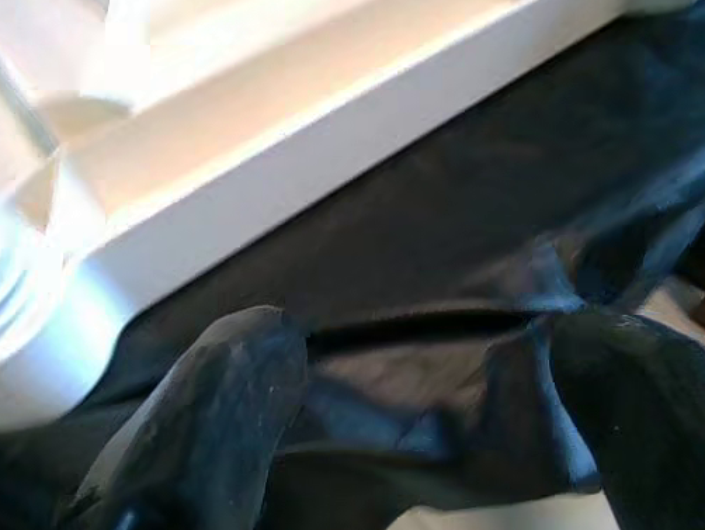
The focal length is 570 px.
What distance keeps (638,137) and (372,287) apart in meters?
0.123

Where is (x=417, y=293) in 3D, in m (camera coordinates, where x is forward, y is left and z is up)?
(0.185, -0.022, -0.009)

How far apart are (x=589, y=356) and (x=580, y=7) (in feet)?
0.793

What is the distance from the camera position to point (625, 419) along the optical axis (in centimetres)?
7.4

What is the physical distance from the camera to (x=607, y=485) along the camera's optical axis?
80 millimetres

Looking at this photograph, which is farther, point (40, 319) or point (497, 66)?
point (497, 66)

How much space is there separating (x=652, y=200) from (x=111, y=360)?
0.648 ft

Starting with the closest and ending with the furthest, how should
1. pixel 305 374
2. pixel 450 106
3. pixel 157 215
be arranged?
pixel 305 374 < pixel 157 215 < pixel 450 106

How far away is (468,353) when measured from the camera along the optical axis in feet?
0.540

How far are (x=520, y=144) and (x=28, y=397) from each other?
0.191 meters

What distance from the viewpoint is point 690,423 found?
6.1cm

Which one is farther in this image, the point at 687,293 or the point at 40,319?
the point at 687,293

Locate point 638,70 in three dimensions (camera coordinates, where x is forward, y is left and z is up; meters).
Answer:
(0.248, -0.126, 0.086)

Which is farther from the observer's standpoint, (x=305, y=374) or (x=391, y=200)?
(x=391, y=200)

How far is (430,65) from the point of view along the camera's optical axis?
235mm

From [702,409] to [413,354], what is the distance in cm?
10.8

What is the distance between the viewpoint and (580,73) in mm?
253

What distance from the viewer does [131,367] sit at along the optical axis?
7.29 inches

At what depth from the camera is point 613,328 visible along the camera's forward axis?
3.21 inches

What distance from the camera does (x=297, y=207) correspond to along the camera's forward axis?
228 millimetres

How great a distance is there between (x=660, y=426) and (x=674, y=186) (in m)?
0.174

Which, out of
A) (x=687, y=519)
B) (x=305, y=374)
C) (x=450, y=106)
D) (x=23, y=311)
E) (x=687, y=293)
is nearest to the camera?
(x=687, y=519)

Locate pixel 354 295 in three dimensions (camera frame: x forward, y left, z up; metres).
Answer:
(0.192, -0.001, -0.010)
